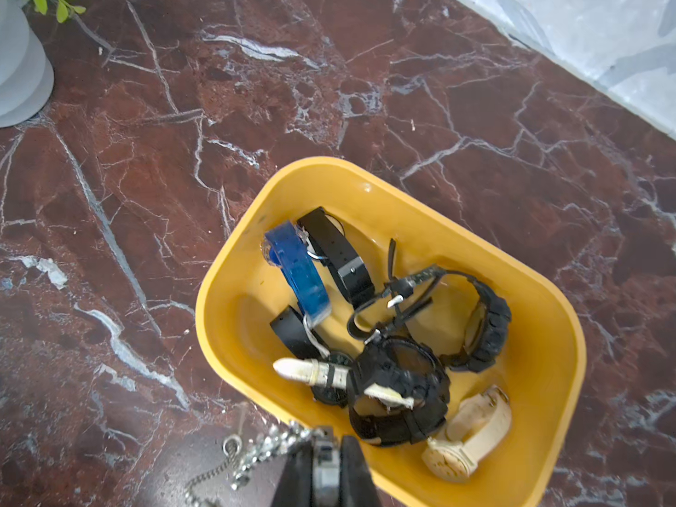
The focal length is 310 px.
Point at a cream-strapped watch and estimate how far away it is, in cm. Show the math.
Location: (453, 455)
Edge pixels: (434, 474), (505, 395)
Apparent size = √((505 − 434)² + (474 − 395)²) = 106 px
True size ≈ 7.7 cm
Distance from the camera = focal length × true size / apparent size = 310 × 7.7 / 106 = 22.5 cm
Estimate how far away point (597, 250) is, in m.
0.294
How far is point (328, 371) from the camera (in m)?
0.229
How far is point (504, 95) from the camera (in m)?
0.325
